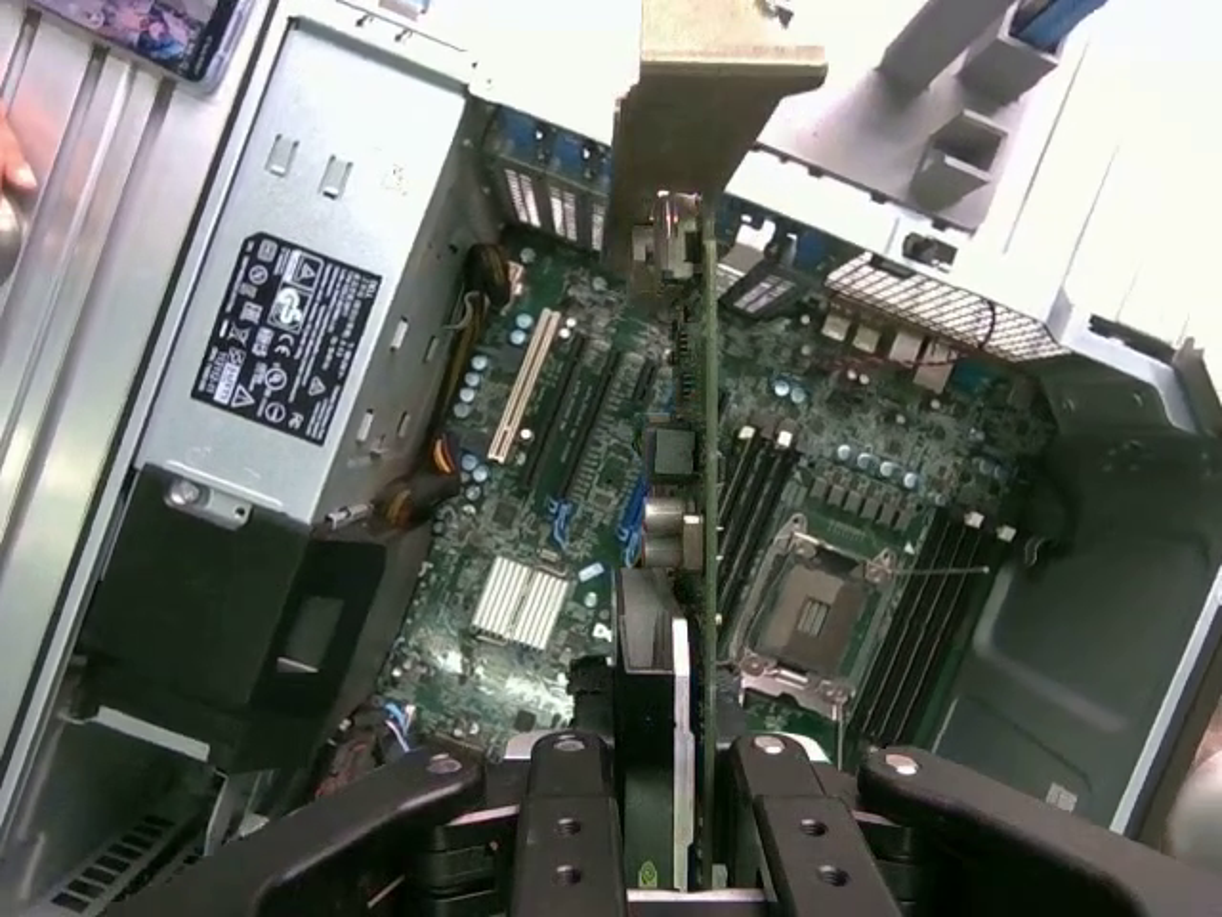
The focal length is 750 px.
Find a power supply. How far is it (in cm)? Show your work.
Location: (287, 342)
Opposite edges: (261, 506), (402, 70)
Apparent span = sqrt((402 - 261)^2 + (506 - 70)^2) = 458 px
True span: about 16.3 cm
Depth = focal length * true span / apparent span = 750 * 16.3 / 458 = 26.7 cm
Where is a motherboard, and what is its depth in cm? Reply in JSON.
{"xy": [841, 497], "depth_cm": 41.9}
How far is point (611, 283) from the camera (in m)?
0.41
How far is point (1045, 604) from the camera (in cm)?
38.4
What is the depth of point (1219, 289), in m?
0.45
